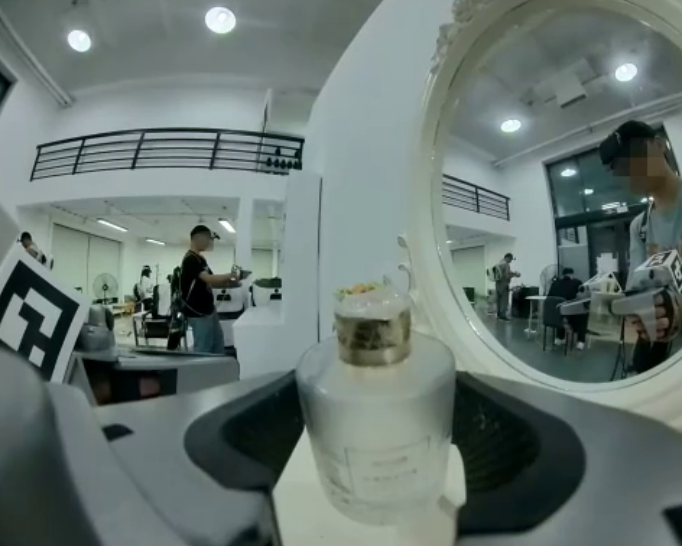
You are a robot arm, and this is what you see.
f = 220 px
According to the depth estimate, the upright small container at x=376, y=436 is 62 millimeters from the camera.
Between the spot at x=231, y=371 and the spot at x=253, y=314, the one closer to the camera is the spot at x=231, y=371.
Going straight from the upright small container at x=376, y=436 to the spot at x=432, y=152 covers 451 millimeters.
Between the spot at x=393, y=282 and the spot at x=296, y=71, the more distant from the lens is the spot at x=296, y=71.
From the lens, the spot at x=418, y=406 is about 62 millimeters away.
